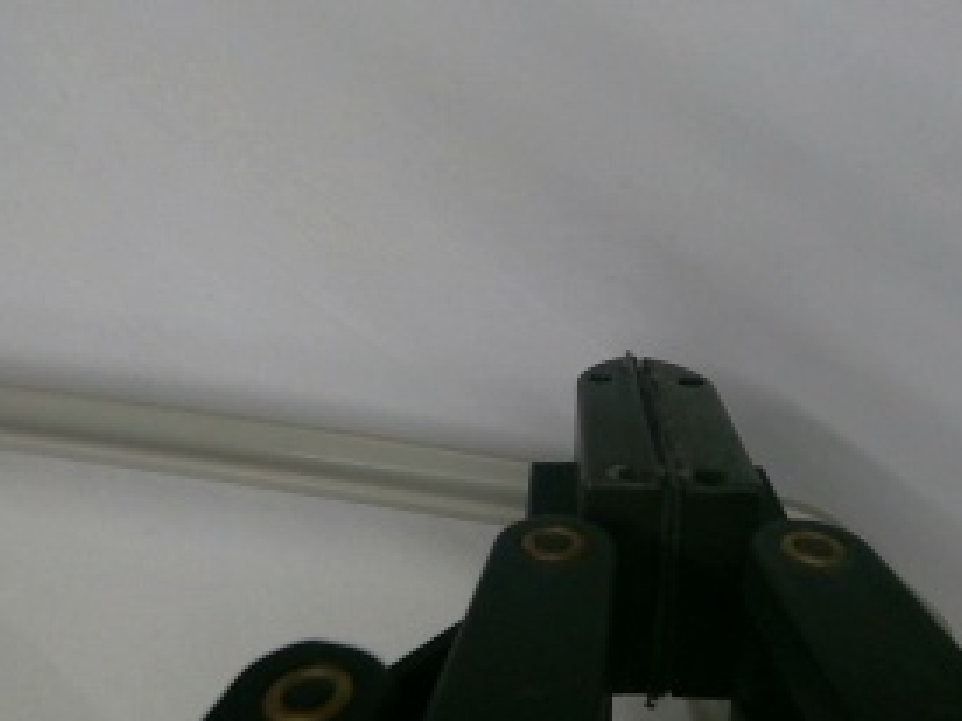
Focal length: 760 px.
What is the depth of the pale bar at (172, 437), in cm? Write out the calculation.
Real size ≈ 1.0 cm
Edges: (167, 471), (176, 412)
Size in the image = √((176 - 167)² + (471 - 412)²) = 60 px
Depth = focal length · real size / size in the image = 760 · 1.0 / 60 = 12.7 cm
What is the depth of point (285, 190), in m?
0.146
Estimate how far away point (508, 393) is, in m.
0.134
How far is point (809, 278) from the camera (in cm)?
13.8
